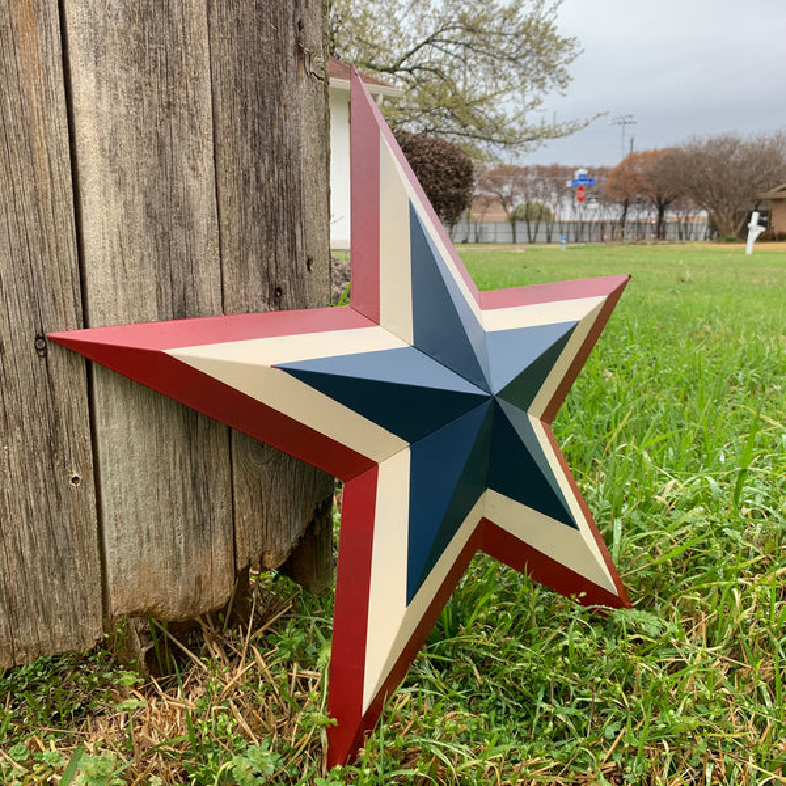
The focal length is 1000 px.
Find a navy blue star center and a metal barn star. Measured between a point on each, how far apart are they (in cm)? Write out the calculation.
Navy blue star center: at (451, 406), depth ≈ 88.2 cm
Metal barn star: at (401, 422), depth ≈ 87.9 cm
Gap across the image ≈ 4.6 cm
Depth gap = 88.2 − 87.9 = 0.3 cm
Straight-line distance = √(gap across the image² + depth gap²) = √(4.6² + 0.3²) = 4.6 cm
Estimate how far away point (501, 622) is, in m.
0.911
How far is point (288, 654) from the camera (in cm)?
89.7
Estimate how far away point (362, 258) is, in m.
0.890
